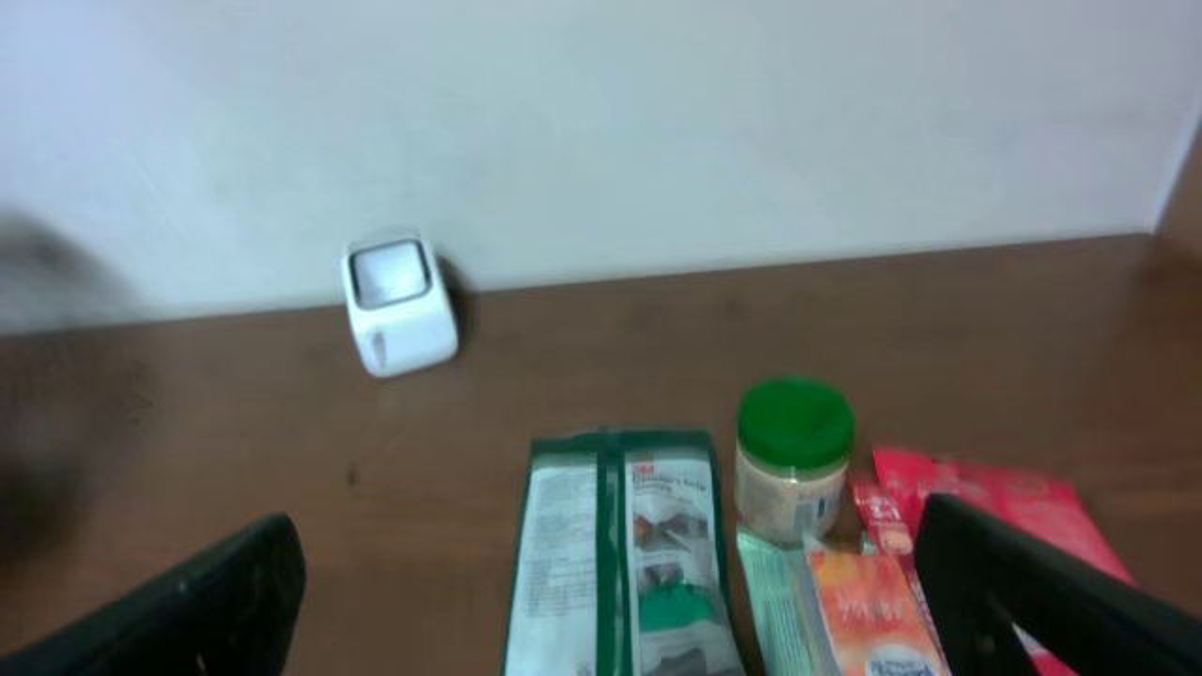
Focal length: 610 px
In a y-up frame laid over the photo, is the y component of the offset vector from the green-lidded jar toward the orange packet located at (x=883, y=646) negative or positive?
(A) positive
(B) negative
Answer: B
Does a band rising from the image's bottom edge touch the orange packet located at (x=883, y=646) before it touches the green-lidded jar?
(A) no
(B) yes
Answer: B
Tapping the green-lidded jar on its right edge sends it which way, away from the centre or toward the centre of the image?
(A) toward the centre
(B) away from the centre
Answer: A
Which side of the photo is the orange packet located at (x=883, y=646) on, left or right?
(A) right
(B) left
Answer: A
